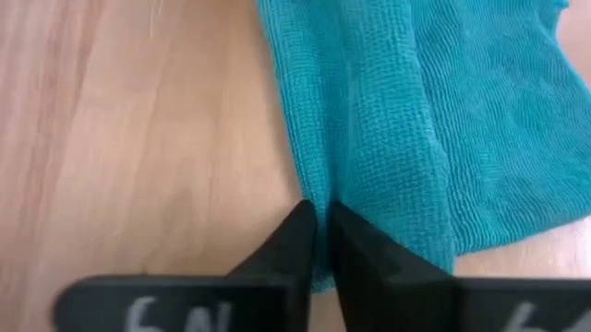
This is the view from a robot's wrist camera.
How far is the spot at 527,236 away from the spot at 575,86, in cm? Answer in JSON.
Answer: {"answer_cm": 7.8}
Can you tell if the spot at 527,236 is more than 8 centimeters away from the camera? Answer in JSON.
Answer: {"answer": true}
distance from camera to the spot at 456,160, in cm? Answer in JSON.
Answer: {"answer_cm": 11.5}
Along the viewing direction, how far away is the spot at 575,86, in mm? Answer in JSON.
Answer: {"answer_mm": 136}
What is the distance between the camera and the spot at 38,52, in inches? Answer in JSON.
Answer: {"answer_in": 4.0}
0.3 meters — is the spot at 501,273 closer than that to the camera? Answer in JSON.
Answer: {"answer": true}
